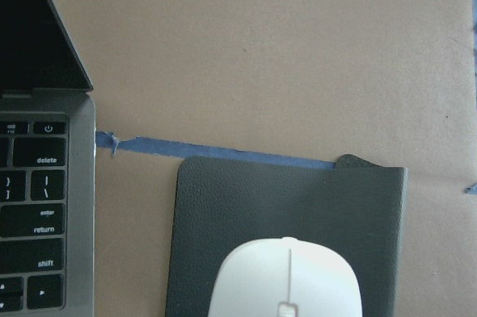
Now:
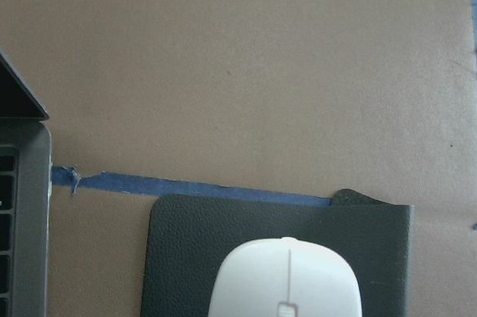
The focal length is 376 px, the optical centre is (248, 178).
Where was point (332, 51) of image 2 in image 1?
[338, 30]
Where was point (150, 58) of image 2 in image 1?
[175, 38]
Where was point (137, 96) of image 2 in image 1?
[164, 71]
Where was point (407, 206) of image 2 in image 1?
[402, 169]
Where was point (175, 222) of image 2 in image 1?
[198, 180]
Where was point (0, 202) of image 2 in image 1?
[55, 160]
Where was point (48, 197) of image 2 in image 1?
[94, 157]
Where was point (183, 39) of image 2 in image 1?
[204, 21]
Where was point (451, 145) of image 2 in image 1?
[447, 116]
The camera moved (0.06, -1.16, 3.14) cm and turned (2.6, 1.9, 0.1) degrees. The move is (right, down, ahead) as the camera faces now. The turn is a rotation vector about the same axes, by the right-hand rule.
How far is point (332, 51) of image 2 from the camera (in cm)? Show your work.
Same point in image 1: (338, 30)
Lens distortion: small
Without the rotation = (338, 30) rotated by (-2.6, -1.9, -0.1) degrees = (323, 50)
Disparity in x = 323 - 332 = -9 px, too small to triangulate
Estimated depth ~ 25.2 cm
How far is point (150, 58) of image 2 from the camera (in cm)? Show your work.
Same point in image 1: (175, 38)
Lens distortion: small
Without the rotation = (175, 38) rotated by (-2.6, -1.9, -0.1) degrees = (163, 56)
Disparity in x = 163 - 150 = 13 px
Pixels from centre = 163 - 248 = -85 px
Depth = (focal length * move right - pixels from centre * move ahead) / disparity = (376 * 0.06 - (-85) * 3.14) / 13 = (22.56 - (-266.9)) / 13 = 289.46 / 13 = 22.3 cm
